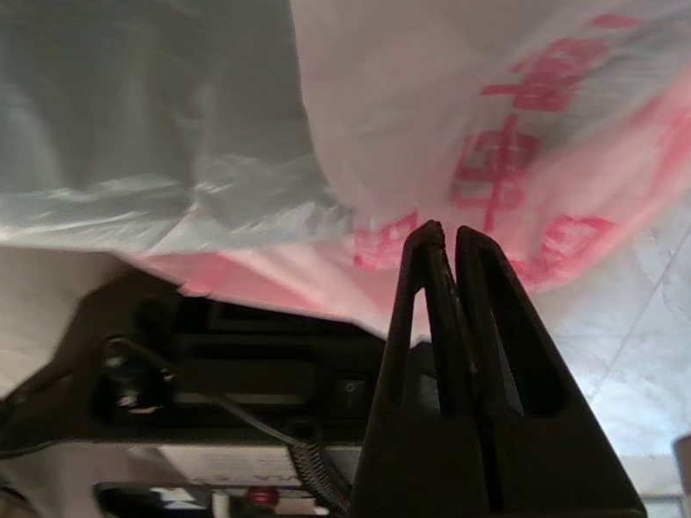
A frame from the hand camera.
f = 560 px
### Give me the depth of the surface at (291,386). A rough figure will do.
378 mm

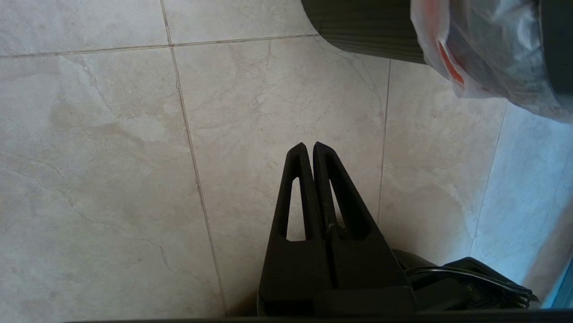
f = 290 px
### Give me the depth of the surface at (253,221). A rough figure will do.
452 mm

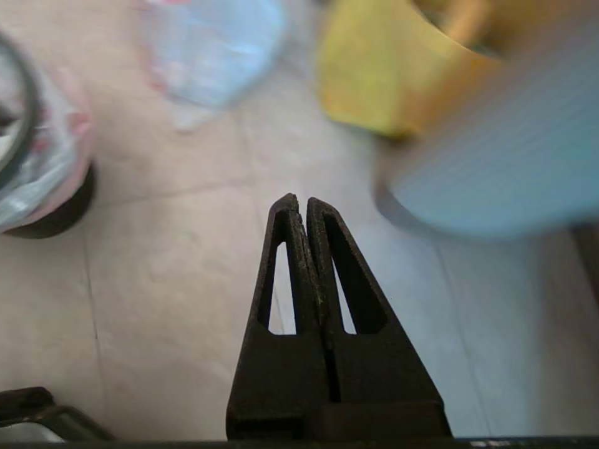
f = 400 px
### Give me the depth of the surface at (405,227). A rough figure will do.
717 mm

